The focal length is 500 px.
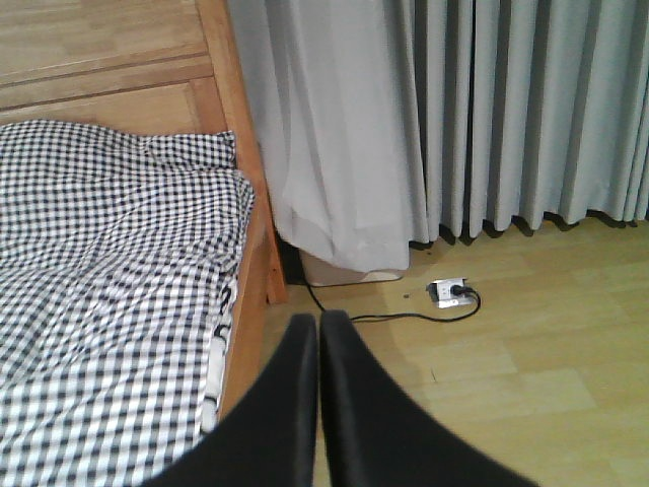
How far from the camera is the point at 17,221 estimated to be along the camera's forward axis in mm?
1115

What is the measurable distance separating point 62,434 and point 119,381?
8.3 centimetres

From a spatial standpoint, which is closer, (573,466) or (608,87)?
(573,466)

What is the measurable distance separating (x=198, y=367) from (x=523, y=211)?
4.640ft

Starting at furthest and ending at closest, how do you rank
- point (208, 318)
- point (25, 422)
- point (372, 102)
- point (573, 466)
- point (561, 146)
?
1. point (561, 146)
2. point (372, 102)
3. point (573, 466)
4. point (208, 318)
5. point (25, 422)

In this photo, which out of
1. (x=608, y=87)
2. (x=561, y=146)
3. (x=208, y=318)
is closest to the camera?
(x=208, y=318)

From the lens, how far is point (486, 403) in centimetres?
121.2

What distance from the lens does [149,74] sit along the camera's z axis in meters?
1.28

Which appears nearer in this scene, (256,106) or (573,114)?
(256,106)

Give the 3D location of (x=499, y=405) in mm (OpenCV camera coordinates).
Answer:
(441, 435, 1201)

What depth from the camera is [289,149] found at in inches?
58.06

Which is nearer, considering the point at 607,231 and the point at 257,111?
the point at 257,111

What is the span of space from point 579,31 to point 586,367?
3.104 ft

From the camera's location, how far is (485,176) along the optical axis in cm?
165.5

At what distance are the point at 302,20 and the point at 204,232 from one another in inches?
24.63

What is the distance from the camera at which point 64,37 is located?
1.24 meters

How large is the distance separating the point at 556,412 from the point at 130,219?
1.06 metres

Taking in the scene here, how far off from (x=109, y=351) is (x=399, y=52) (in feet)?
3.75

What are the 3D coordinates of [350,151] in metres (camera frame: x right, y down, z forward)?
(0.108, -0.204, 1.463)

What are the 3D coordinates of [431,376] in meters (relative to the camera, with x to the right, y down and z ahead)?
(0.304, 0.400, 1.300)

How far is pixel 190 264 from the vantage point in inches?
34.13

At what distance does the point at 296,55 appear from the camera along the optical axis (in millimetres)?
1328

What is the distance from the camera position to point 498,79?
153.6 cm
